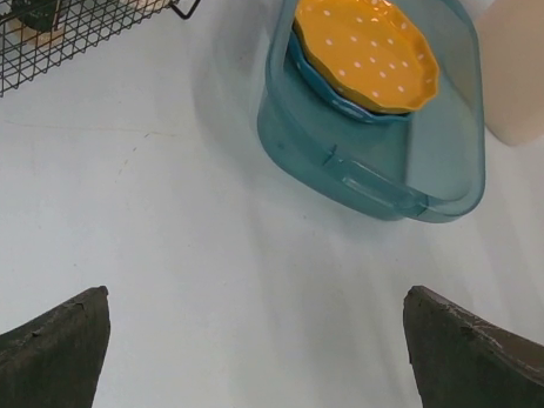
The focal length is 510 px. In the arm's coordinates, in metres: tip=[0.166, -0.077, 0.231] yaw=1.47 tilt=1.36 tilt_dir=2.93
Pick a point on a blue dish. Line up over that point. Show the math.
Blue dish: pixel (349, 107)
Spot straight below the gripper: (102, 406)
Offset right in the picture ≈ 0.218 m
Offset up in the picture ≈ 0.323 m
Picture right, in the arm's axes = (cos(yaw), sin(yaw)) = (cos(1.47), sin(1.47)) = (0.101, 0.995)
Picture up, in the arm's axes = (-sin(yaw), cos(yaw)) = (-0.995, 0.101)
Move = offset right × picture right + offset up × picture up = 0.218 × (0.101, 0.995) + 0.323 × (-0.995, 0.101) = (-0.299, 0.250) m
Target = tip + move = (0.166, -0.077) + (-0.299, 0.250) = (-0.133, 0.173) m
Length of the move = √((-0.299)² + 0.250²) = 0.390 m
Lined up before moving (within 0.02 m)? 0.390 ≥ 0.02, so no
